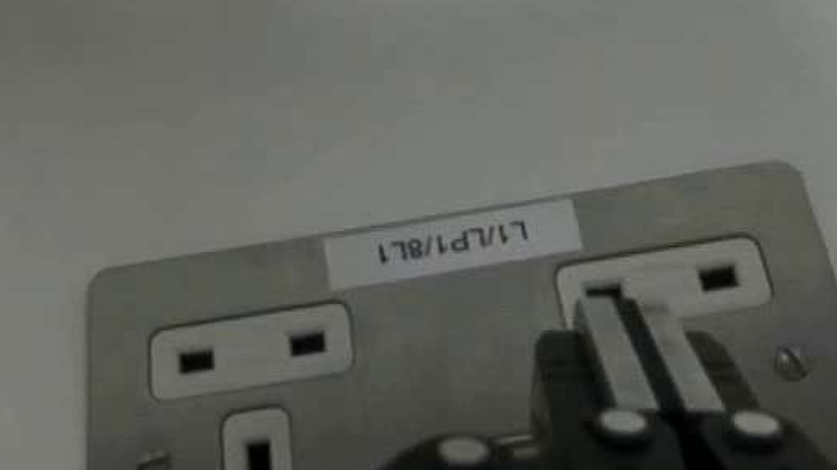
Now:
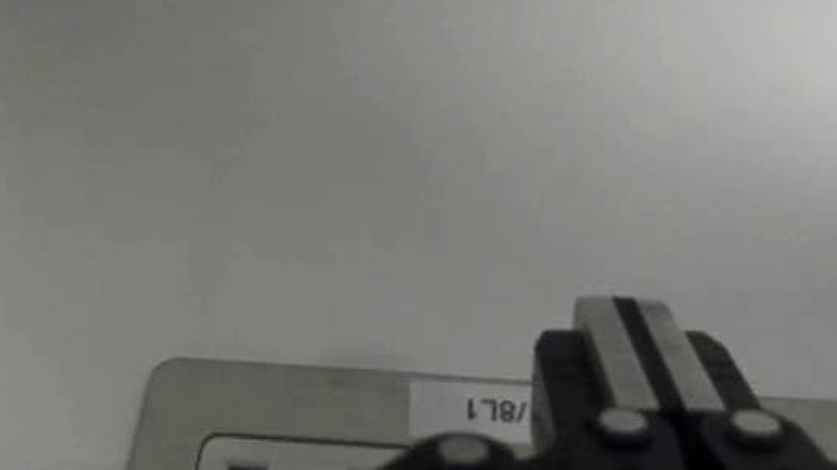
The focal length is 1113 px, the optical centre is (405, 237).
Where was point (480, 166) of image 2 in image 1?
[349, 23]
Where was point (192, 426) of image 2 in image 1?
[136, 326]
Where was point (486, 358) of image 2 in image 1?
[388, 204]
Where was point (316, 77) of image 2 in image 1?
out of view
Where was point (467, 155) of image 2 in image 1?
[334, 15]
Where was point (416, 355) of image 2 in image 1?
[324, 216]
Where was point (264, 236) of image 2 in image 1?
[161, 137]
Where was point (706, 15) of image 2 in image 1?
out of view
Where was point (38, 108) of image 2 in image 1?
out of view
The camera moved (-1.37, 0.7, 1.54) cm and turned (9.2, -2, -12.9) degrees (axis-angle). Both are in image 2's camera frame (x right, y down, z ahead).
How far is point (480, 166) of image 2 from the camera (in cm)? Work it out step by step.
Same point in image 1: (349, 23)
Lens distortion: small
Corrected for the turn = (349, 23) rotated by (-9.2, 2, 12.9) degrees = (417, 200)
Parallax in x = 417 - 480 = -63 px
Pixels from centre = 417 - 405 = 12 px
Depth = (focal length * move right - pixels from centre * move ahead) / parallax = (1113 * (-1.37) - 12 * 1.54) / (-63) = (-1524.81 - 18.48) / (-63) = -1543.29 / (-63) = 24.5 cm
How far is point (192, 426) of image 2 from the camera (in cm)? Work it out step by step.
Same point in image 1: (136, 326)
Lens distortion: small
Corrected for the turn = (136, 326) rotated by (-9.2, 2, 12.9) degrees = (138, 447)
Parallax in x = 138 - 192 = -54 px
Pixels from centre = 138 - 405 = -267 px
Depth = (focal length * move right - pixels from centre * move ahead) / parallax = (1113 * (-1.37) - (-267) * 1.54) / (-54) = (-1524.81 - (-411.18)) / (-54) = -1113.63 / (-54) = 20.6 cm
